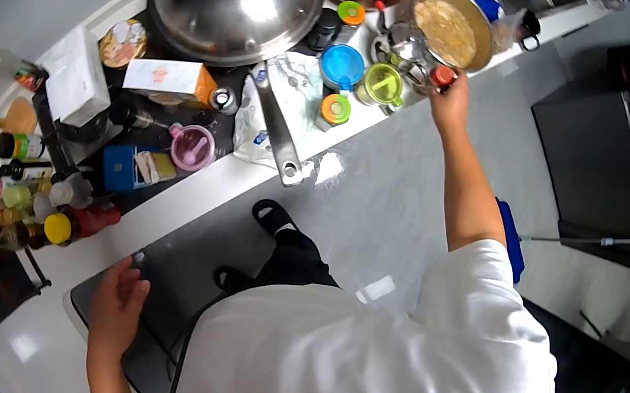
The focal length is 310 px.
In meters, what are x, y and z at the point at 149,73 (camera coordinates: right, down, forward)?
(-0.275, -0.212, 0.443)

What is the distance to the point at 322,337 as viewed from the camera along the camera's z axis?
0.951 feet

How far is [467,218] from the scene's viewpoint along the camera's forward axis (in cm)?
42.5

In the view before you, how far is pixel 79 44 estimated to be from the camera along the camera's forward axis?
1.483 ft

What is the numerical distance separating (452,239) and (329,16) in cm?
44.7

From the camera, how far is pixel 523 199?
1569 millimetres

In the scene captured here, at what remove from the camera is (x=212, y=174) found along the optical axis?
2.096 feet

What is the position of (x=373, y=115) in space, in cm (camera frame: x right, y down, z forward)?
(13.8, -18.6, 69.2)

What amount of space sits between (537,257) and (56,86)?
237.7 centimetres

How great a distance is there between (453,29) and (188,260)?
1506mm

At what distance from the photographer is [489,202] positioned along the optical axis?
0.422 metres

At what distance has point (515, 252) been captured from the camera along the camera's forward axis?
1474mm

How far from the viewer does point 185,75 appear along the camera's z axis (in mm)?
445

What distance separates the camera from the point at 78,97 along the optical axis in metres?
0.452

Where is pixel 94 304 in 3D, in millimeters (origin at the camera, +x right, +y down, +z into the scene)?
(-299, 152, 330)

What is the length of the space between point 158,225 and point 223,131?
0.261 m

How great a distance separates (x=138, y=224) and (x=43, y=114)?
16.70 inches

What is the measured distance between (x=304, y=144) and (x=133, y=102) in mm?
400
